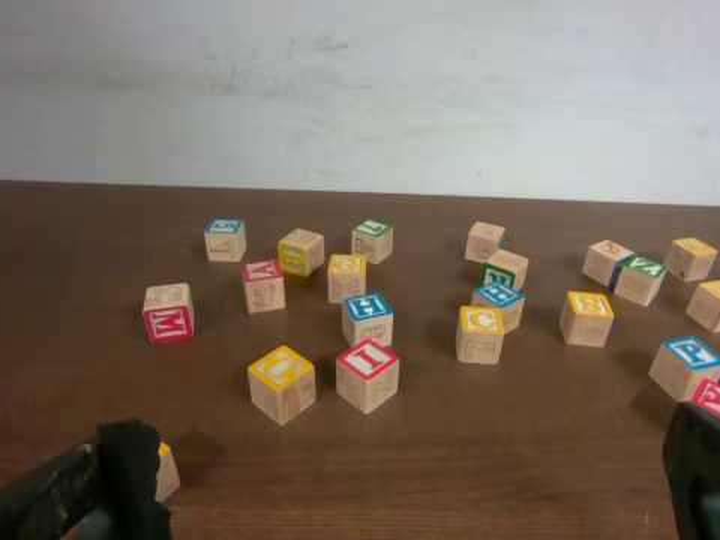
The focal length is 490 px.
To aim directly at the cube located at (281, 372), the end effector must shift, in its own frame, down.
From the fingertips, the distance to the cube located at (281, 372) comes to 0.219 m.
